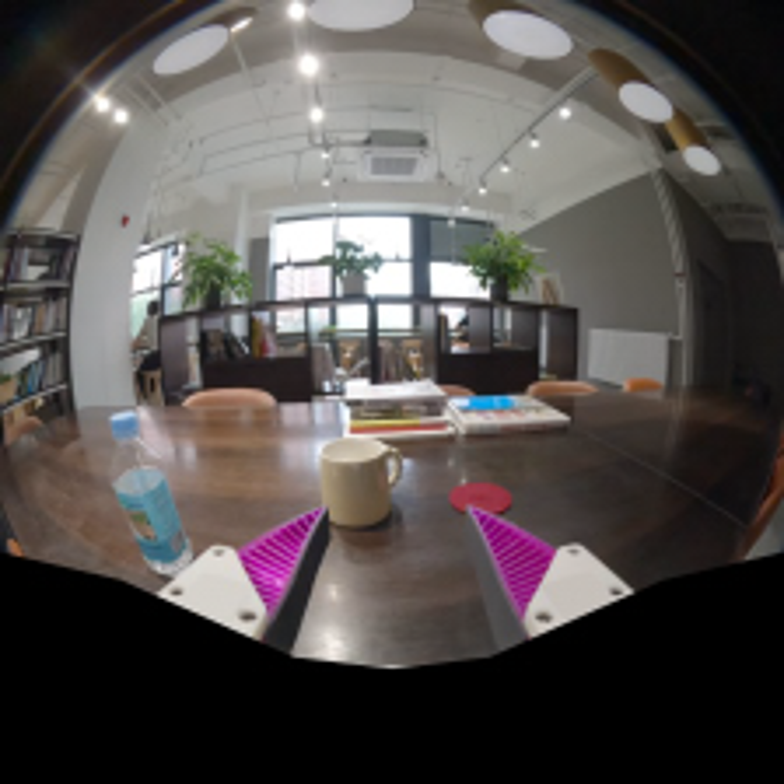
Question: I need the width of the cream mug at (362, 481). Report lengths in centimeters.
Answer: About 8.8cm, judging by the image.

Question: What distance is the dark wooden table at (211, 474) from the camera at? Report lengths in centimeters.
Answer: Maybe 45.8cm.

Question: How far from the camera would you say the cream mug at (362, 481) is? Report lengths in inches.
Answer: Roughly 13.2in.

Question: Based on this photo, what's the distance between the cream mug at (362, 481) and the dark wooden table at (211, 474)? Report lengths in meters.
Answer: Just about 0.314m.

